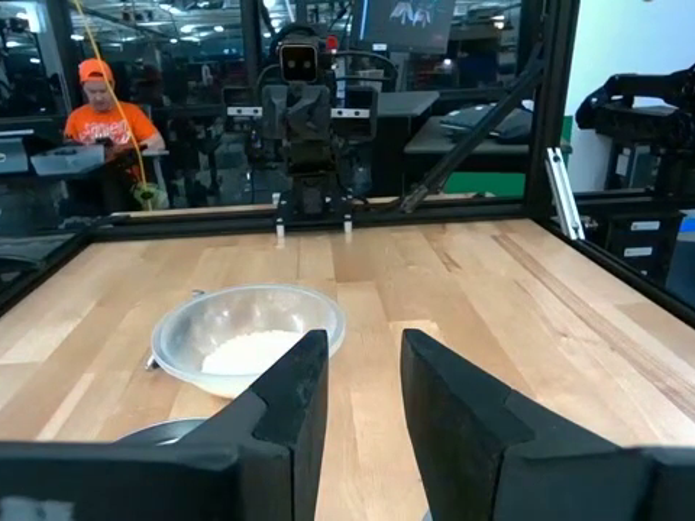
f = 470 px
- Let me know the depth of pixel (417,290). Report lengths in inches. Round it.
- Pixel (417,290) sits about 22 in away.
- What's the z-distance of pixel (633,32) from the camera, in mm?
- Roughly 2906 mm from the viewpoint.
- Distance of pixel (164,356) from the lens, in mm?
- Depth: 344 mm.
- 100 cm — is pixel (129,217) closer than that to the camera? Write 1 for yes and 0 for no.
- 1
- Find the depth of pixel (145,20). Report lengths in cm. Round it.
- Close to 323 cm.
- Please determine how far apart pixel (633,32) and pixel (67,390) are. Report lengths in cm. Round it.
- Best guess: 351 cm.
